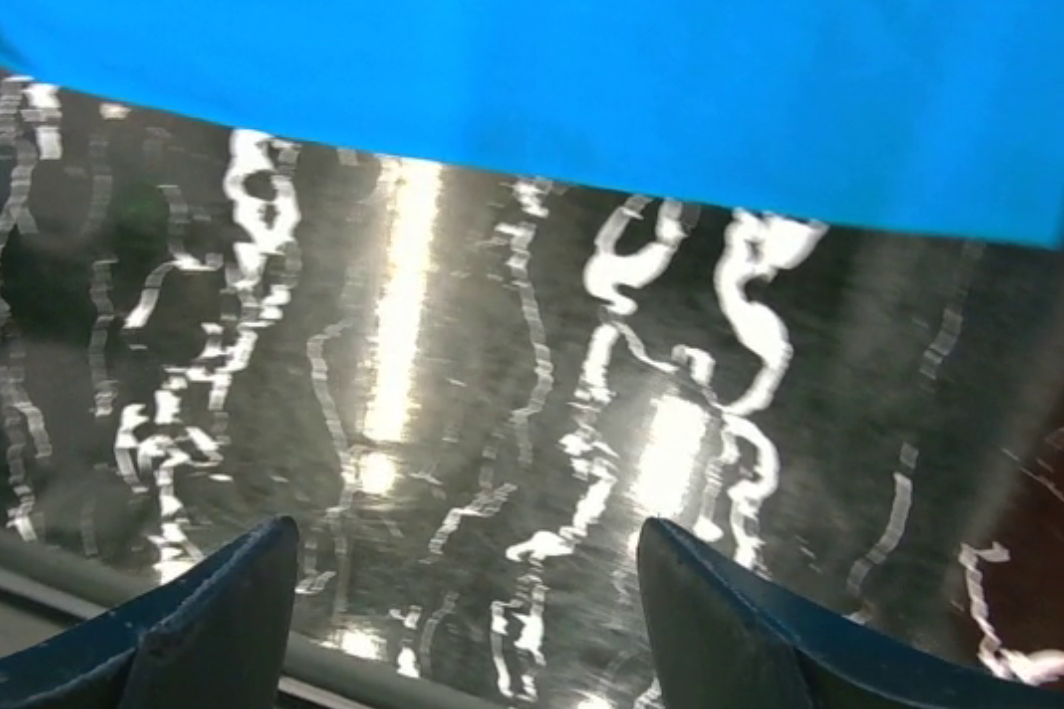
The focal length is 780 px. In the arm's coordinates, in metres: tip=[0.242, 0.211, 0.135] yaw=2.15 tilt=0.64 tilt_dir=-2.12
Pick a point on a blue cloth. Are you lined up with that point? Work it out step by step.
Blue cloth: pixel (911, 90)
Spot straight below the gripper: (581, 390)
Gap right in the image ~ 0.087 m
Gap up in the image ~ 0.090 m
Image right, in the arm's axes = (cos(yaw), sin(yaw)) = (cos(2.15), sin(2.15)) = (-0.547, 0.837)
Image up, in the arm's axes = (-sin(yaw), cos(yaw)) = (-0.837, -0.547)
Move = gap right * image right + gap up * image up = 0.087 * (-0.547, 0.837) + 0.090 * (-0.837, -0.547) = (-0.123, 0.024) m
New position = tip + move = (0.242, 0.211) + (-0.123, 0.024) = (0.119, 0.235) m
Length of the move = sqrt((-0.123)**2 + 0.024**2) = 0.125 m
Lined up (within 0.02 m)? 0.125 >= 0.02, so no
